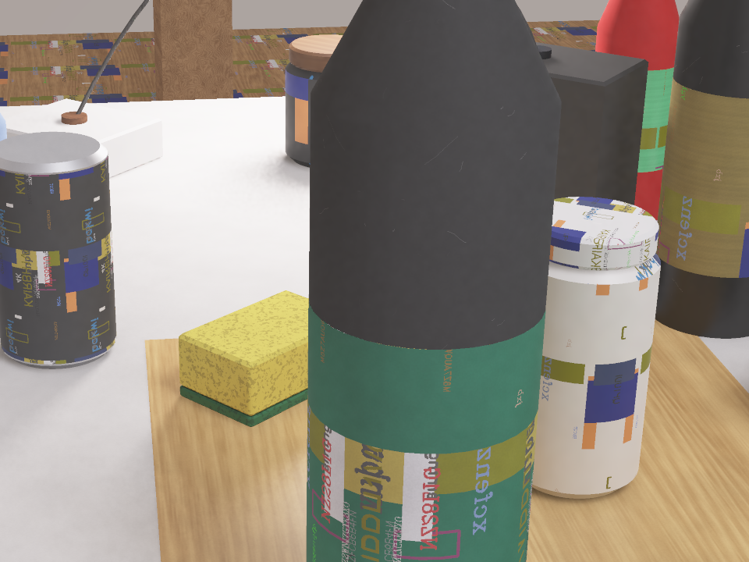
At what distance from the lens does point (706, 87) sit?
83.9cm

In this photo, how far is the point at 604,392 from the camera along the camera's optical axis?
686 millimetres

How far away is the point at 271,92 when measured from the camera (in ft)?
14.74

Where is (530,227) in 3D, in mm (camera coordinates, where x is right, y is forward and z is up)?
(54, 503, 18)

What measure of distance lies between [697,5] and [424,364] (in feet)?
1.36

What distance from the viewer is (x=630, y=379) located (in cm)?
69.0

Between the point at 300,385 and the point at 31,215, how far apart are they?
17.1cm

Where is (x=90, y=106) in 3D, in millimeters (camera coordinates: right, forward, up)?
(-232, 1197, 142)

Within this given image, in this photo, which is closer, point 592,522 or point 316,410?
point 316,410

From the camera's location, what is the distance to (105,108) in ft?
3.91

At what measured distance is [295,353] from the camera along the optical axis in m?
0.78

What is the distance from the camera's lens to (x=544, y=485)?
710 mm

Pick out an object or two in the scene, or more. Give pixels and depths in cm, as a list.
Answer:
- sponge (249,360): 76.1 cm

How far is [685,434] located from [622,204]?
0.479ft

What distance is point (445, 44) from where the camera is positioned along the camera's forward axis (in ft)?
1.57

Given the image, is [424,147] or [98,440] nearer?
[424,147]

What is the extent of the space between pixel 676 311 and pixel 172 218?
0.37m

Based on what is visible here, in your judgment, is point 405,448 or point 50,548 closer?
point 405,448
